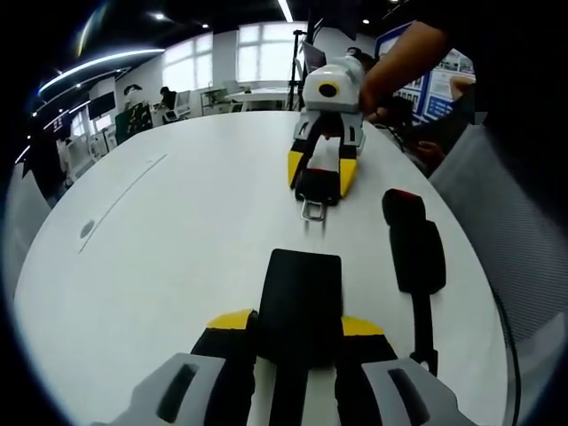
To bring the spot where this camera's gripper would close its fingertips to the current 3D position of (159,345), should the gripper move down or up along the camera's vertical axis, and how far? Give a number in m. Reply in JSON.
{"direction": "down", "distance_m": 0.032}

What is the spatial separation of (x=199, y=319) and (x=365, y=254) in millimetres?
155

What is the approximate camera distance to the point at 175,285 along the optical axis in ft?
0.445

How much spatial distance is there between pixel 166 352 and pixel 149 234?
0.139 m

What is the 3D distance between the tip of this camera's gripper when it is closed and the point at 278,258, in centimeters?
4.1

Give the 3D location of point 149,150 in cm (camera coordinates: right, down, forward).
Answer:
(-42.1, -22.7, 39.7)

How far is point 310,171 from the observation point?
21.8 centimetres

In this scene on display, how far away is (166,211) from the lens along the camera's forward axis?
203mm

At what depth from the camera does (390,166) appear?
1.035ft

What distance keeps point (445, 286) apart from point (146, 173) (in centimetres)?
50.8

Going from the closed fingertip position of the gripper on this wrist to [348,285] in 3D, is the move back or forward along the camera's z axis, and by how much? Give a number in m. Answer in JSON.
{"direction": "forward", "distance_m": 0.029}

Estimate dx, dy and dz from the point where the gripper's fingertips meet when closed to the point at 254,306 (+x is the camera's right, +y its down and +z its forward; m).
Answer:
(-0.033, 0.000, 0.014)

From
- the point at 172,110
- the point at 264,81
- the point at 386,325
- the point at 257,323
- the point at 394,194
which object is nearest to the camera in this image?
the point at 257,323

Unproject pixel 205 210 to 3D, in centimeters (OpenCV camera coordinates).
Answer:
(-10.4, -2.0, 20.5)

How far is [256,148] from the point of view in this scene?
13.35 inches

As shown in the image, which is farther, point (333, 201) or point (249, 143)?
point (249, 143)

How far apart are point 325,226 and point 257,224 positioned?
0.070 metres

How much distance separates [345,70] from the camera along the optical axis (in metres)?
0.170

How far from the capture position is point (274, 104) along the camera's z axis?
7.927 ft

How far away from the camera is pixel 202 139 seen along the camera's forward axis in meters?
0.403

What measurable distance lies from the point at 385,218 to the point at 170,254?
23.5 cm

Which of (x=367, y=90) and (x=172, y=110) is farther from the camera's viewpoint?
(x=172, y=110)

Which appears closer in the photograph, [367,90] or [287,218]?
[287,218]

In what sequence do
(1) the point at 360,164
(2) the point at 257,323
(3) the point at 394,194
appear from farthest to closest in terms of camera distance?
(1) the point at 360,164
(3) the point at 394,194
(2) the point at 257,323

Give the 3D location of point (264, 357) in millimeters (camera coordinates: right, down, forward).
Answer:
(-16, 72, 86)

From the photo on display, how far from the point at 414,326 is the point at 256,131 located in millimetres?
491

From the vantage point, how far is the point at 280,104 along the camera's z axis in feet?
8.053
